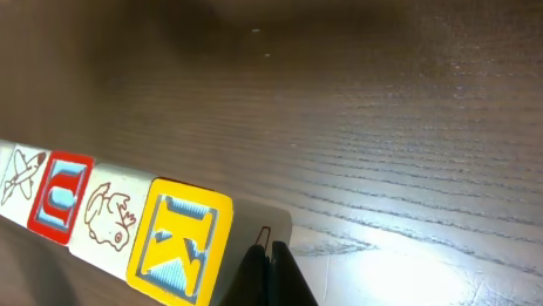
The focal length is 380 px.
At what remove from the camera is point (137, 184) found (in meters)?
0.122

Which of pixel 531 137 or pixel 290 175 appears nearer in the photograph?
pixel 531 137

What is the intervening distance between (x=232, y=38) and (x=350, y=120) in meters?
0.093

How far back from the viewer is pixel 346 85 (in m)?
0.212

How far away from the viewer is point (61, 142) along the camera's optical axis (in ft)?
1.173

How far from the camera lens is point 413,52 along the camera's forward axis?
0.193 metres

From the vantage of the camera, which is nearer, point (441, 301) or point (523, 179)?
point (523, 179)

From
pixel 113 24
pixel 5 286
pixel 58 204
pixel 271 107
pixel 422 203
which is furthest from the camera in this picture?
pixel 5 286

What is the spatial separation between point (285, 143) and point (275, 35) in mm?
66

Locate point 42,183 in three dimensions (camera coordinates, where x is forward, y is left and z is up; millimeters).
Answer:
(151, 93, -12)

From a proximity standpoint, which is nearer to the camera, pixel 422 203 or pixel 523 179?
pixel 523 179

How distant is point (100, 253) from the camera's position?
122 mm

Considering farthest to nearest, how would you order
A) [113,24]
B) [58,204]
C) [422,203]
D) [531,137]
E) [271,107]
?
[113,24]
[271,107]
[422,203]
[531,137]
[58,204]

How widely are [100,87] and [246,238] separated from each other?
0.875 feet

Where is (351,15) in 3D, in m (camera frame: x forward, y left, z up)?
(0.204, -0.043, 0.075)

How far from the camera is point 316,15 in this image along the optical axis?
0.214 m

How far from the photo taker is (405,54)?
195mm

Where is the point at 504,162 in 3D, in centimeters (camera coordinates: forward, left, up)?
(18.2, -11.0, -0.4)

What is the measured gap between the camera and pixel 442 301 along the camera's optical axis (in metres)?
0.208

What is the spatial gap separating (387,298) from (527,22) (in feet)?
0.517

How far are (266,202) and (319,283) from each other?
6.0cm

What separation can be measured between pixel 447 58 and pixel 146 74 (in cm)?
20.9

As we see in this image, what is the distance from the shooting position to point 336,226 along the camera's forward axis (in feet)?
0.757
